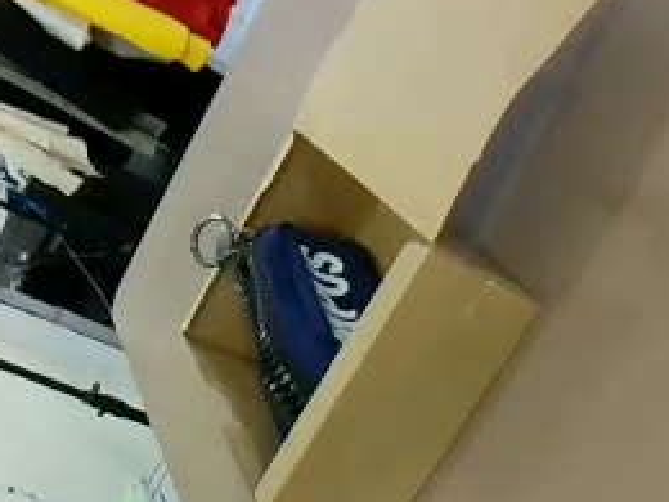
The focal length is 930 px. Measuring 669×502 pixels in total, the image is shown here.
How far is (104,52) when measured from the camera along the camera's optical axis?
2.04 m

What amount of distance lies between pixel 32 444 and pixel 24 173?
82.9 cm

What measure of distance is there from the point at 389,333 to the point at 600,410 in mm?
117

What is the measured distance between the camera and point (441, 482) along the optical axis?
1.731ft

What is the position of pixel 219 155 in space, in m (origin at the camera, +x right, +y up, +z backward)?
(-0.128, 0.108, -1.045)

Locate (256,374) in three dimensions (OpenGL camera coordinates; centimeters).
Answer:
(-5.8, -9.2, -69.0)

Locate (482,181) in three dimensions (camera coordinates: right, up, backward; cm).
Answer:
(9.8, 4.6, -61.1)

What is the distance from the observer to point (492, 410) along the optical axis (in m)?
0.52

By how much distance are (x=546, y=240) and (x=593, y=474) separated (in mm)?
152

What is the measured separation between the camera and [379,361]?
1.619 ft

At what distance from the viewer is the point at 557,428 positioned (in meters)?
0.47

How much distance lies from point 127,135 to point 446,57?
5.443 feet

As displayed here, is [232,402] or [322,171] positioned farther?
[322,171]

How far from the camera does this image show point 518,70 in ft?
1.55

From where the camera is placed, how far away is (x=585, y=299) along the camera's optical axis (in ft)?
1.61

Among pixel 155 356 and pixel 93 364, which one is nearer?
pixel 155 356

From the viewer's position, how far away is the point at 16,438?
1597mm

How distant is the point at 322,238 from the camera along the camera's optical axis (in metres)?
0.67

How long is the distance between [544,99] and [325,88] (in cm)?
15.7

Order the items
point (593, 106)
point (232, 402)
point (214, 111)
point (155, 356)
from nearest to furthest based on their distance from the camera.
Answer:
point (593, 106), point (232, 402), point (155, 356), point (214, 111)

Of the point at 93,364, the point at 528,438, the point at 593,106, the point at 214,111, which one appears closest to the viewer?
the point at 528,438

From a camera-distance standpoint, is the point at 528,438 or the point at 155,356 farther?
the point at 155,356

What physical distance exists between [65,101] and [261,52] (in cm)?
109.8
